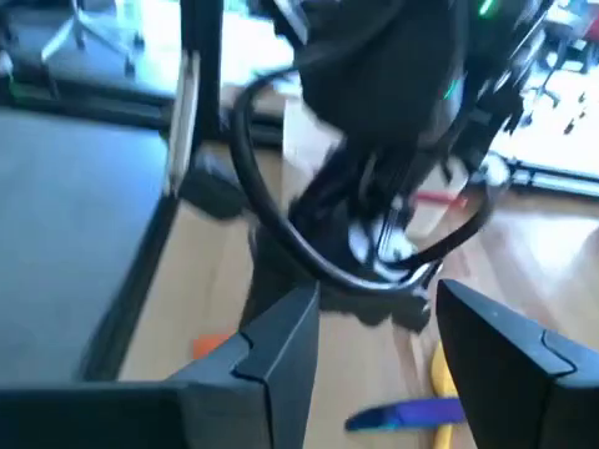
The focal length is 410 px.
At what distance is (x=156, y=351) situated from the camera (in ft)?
1.02

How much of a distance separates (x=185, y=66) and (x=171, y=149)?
8.9 centimetres

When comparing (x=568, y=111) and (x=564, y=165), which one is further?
(x=568, y=111)

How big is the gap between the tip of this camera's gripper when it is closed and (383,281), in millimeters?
74

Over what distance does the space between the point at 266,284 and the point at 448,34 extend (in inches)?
6.33

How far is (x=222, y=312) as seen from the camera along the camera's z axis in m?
0.34

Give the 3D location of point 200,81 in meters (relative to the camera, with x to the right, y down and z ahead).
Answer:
(-0.109, -0.159, 0.463)

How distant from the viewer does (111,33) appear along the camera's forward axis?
2.53 meters

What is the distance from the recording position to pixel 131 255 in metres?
0.38

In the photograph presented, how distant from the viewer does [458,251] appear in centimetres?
44.9

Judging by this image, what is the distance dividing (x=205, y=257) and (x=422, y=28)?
0.29m

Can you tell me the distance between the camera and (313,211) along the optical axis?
214 millimetres

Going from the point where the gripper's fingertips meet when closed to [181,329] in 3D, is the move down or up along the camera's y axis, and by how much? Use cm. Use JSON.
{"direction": "down", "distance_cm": 6.4}

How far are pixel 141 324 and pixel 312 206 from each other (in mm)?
191

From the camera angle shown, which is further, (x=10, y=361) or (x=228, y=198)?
(x=10, y=361)

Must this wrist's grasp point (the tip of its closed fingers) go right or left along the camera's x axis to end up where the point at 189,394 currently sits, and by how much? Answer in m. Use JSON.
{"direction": "left", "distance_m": 0.032}

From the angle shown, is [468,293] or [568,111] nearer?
[468,293]

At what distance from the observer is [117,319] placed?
12.84 inches

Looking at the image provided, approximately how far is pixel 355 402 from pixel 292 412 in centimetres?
25.5

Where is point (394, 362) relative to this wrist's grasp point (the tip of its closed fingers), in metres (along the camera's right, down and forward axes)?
(0.058, 0.098, 0.225)

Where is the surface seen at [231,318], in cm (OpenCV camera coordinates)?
(-5.5, 7.8, 34.1)

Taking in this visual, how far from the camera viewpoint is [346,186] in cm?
21.0

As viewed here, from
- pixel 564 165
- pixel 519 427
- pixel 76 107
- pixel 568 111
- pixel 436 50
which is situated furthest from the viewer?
pixel 568 111

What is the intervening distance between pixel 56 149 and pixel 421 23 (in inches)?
17.55

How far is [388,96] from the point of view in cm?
16.0

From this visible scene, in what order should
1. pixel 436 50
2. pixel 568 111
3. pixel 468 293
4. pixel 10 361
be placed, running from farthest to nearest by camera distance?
pixel 568 111
pixel 10 361
pixel 436 50
pixel 468 293

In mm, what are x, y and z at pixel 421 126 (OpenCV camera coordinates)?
(53, -43, 170)
